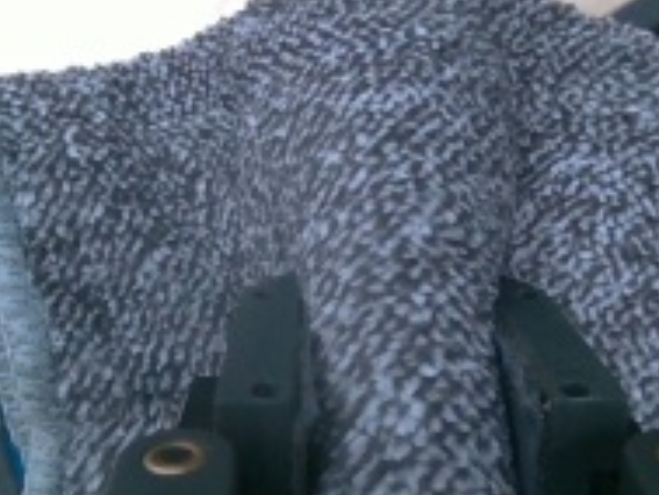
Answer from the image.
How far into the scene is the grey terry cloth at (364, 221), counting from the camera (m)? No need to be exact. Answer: Around 0.09 metres
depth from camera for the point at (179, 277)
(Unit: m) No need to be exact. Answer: Around 0.10 metres
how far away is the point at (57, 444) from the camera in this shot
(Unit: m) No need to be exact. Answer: Around 0.09 metres
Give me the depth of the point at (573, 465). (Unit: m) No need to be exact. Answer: Around 0.07 metres
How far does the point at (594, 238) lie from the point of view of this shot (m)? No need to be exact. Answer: Around 0.10 metres
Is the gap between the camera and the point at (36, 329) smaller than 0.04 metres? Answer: Nope
